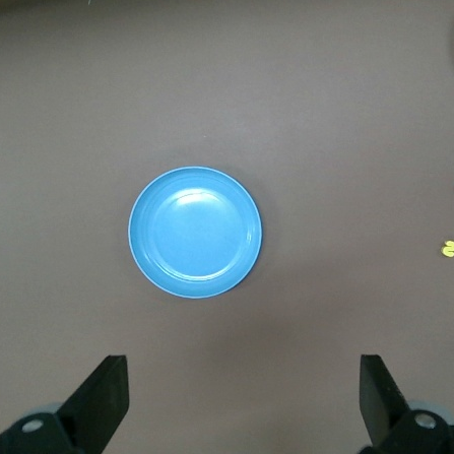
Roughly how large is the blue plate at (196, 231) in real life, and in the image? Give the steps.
Actual size ≈ 19.6 cm
Opposite edges: (129, 232), (261, 232)
Size in the image = 261 − 129 = 132 px
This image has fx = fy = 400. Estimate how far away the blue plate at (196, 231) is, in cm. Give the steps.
Distance from the camera = focal length × actual size ÷ size in the image = 400 × 19.6 ÷ 132 = 59.4 cm
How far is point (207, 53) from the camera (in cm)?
59.4
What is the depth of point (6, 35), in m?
0.583
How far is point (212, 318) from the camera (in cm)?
62.1
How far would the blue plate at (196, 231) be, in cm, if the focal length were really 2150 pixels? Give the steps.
Distance from the camera = focal length × actual size ÷ size in the image = 2150 × 19.6 ÷ 132 = 319.2 cm
